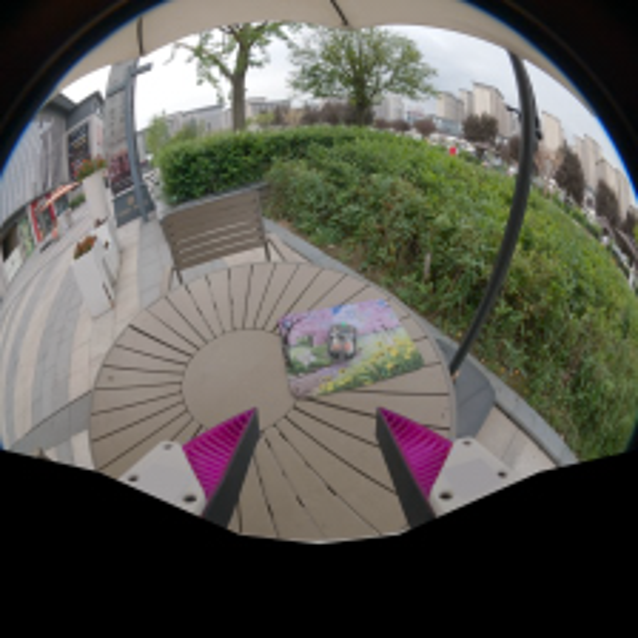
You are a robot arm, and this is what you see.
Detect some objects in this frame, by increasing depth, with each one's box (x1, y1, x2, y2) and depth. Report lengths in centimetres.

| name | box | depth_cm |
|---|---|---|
| colorful floral placemat | [279, 299, 424, 399] | 50.6 |
| brown slatted chair | [162, 182, 271, 293] | 106.8 |
| green hedge | [157, 125, 373, 205] | 257.4 |

